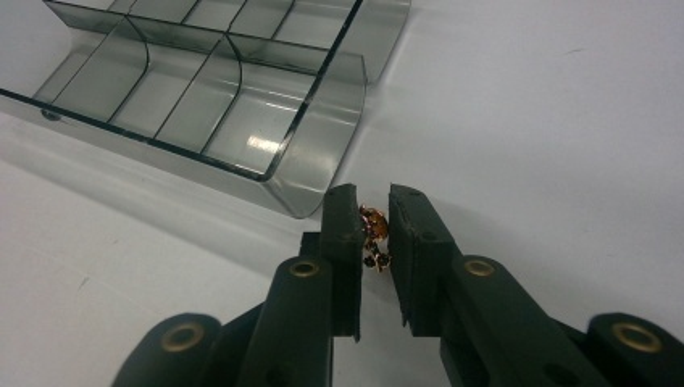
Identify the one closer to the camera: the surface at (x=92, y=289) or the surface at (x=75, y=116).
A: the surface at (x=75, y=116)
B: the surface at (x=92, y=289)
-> A: the surface at (x=75, y=116)
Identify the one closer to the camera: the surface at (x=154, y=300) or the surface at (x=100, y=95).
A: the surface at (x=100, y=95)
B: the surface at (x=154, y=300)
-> B: the surface at (x=154, y=300)
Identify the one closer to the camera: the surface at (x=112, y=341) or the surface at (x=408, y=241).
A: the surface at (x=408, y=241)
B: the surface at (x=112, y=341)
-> A: the surface at (x=408, y=241)
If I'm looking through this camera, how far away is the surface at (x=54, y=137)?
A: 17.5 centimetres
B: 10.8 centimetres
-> A: 17.5 centimetres
